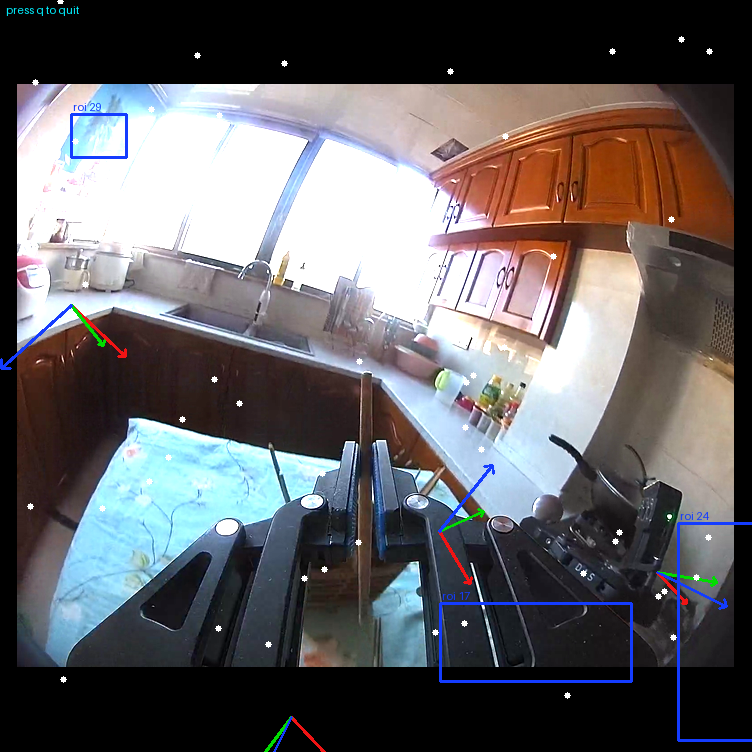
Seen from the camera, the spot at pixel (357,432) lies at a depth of 1.43m.
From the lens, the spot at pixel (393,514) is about 0.08m away.
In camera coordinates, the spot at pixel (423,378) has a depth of 1.71m.
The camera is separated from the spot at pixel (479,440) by 1.00m.
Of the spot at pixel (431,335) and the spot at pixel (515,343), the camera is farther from the spot at pixel (431,335).
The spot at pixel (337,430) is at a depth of 1.40m.
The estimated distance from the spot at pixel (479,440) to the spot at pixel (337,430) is 0.71m.
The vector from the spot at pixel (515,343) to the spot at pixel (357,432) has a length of 0.96m.
